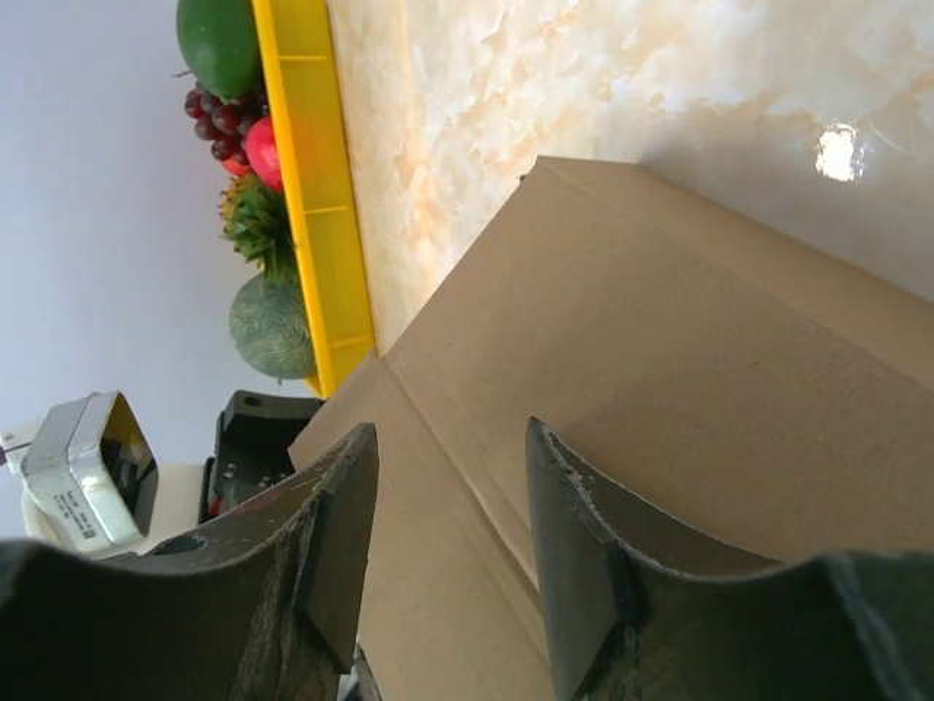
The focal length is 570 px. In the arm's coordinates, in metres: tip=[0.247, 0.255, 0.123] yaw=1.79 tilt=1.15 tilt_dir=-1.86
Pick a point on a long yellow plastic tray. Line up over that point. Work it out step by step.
Long yellow plastic tray: at (294, 28)
Where the gripper would land: (517, 416)
Error right in the picture ≈ -0.420 m
Error up in the picture ≈ 0.134 m
Picture right, in the arm's axes = (cos(yaw), sin(yaw)) = (cos(1.79), sin(1.79)) = (-0.217, 0.976)
Picture up, in the arm's axes = (-sin(yaw), cos(yaw)) = (-0.976, -0.217)
Move = error right × picture right + error up × picture up = -0.420 × (-0.217, 0.976) + 0.134 × (-0.976, -0.217) = (-0.040, -0.439) m
New position = tip + move = (0.247, 0.255) + (-0.040, -0.439) = (0.207, -0.184) m
Distance to move = √((-0.040)² + (-0.439)²) = 0.441 m
Lined up to begin with (within 0.02 m)? 0.441 ≥ 0.02, so no
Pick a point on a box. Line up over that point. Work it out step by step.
Box: at (740, 376)
Where the gripper would land: (517, 416)
Error right in the picture ≈ 0.042 m
Error up in the picture ≈ 0.024 m
Picture right, in the arm's axes = (cos(yaw), sin(yaw)) = (cos(1.79), sin(1.79)) = (-0.217, 0.976)
Picture up, in the arm's axes = (-sin(yaw), cos(yaw)) = (-0.976, -0.217)
Move = error right × picture right + error up × picture up = 0.042 × (-0.217, 0.976) + 0.024 × (-0.976, -0.217) = (-0.033, 0.036) m
New position = tip + move = (0.247, 0.255) + (-0.033, 0.036) = (0.214, 0.291) m
Distance to move = √((-0.033)² + 0.036²) = 0.049 m
Lined up to begin with (within 0.02 m)? 0.049 ≥ 0.02, so no
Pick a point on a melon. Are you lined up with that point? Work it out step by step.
Melon: at (270, 335)
Where the gripper would land: (517, 416)
Error right in the picture ≈ -0.418 m
Error up in the picture ≈ -0.126 m (measured parallel to the ground, though from here the point appears above the landing spot)
Picture right, in the arm's axes = (cos(yaw), sin(yaw)) = (cos(1.79), sin(1.79)) = (-0.217, 0.976)
Picture up, in the arm's axes = (-sin(yaw), cos(yaw)) = (-0.976, -0.217)
Move = error right × picture right + error up × picture up = -0.418 × (-0.217, 0.976) + (-0.126) × (-0.976, -0.217) = (0.214, -0.381) m
New position = tip + move = (0.247, 0.255) + (0.214, -0.381) = (0.461, -0.126) m
Distance to move = √(0.214² + (-0.381)²) = 0.437 m
Lined up (within 0.02 m)? 0.437 ≥ 0.02, so no
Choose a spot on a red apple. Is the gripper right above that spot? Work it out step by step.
Red apple: at (260, 139)
Where the gripper would land: (517, 416)
Error right in the picture ≈ -0.434 m
Error up in the picture ≈ 0.048 m
Picture right, in the arm's axes = (cos(yaw), sin(yaw)) = (cos(1.79), sin(1.79)) = (-0.217, 0.976)
Picture up, in the arm's axes = (-sin(yaw), cos(yaw)) = (-0.976, -0.217)
Move = error right × picture right + error up × picture up = -0.434 × (-0.217, 0.976) + 0.048 × (-0.976, -0.217) = (0.047, -0.434) m
New position = tip + move = (0.247, 0.255) + (0.047, -0.434) = (0.294, -0.179) m
Distance to move = √(0.047² + (-0.434)²) = 0.437 m
Lined up (within 0.02 m)? 0.437 ≥ 0.02, so no
